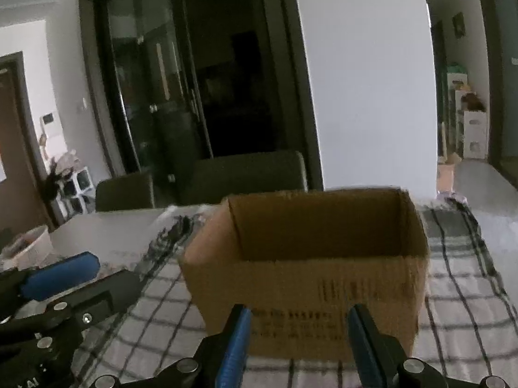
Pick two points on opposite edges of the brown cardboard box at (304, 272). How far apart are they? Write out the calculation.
Physical size ≈ 19.8 cm
Edge pixels: (301, 192), (309, 358)
Size in pixels = √((309 − 301)² + (358 − 192)²) = 166 px
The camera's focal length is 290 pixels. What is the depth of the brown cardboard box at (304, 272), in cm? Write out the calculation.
Distance = focal length × physical size / size in pixels = 290 × 19.8 / 166 = 34.6 cm
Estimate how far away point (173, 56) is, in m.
1.367
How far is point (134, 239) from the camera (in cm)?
66.6
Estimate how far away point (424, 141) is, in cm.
123.8
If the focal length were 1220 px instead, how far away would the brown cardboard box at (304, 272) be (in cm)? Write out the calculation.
Distance = focal length × physical size / size in pixels = 1220 × 19.8 / 166 = 145.5 cm
